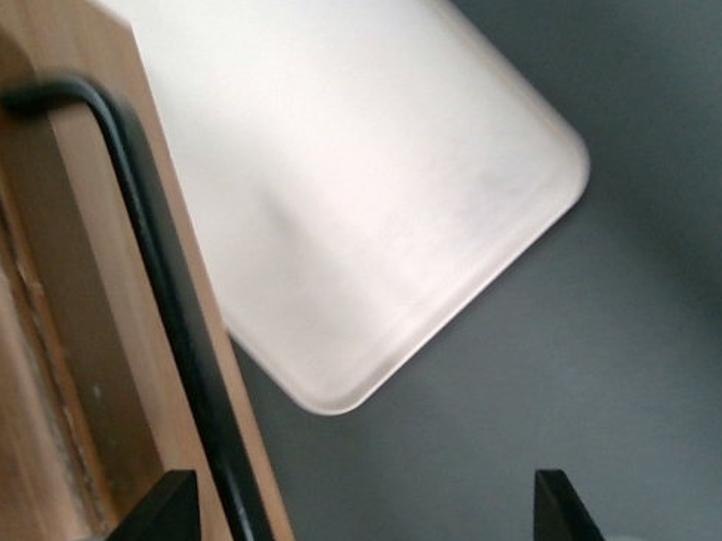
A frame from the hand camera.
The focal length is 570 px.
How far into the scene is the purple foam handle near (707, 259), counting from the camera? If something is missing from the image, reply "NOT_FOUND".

NOT_FOUND

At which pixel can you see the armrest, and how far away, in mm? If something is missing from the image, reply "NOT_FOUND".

NOT_FOUND

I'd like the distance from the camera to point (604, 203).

roughly 397mm

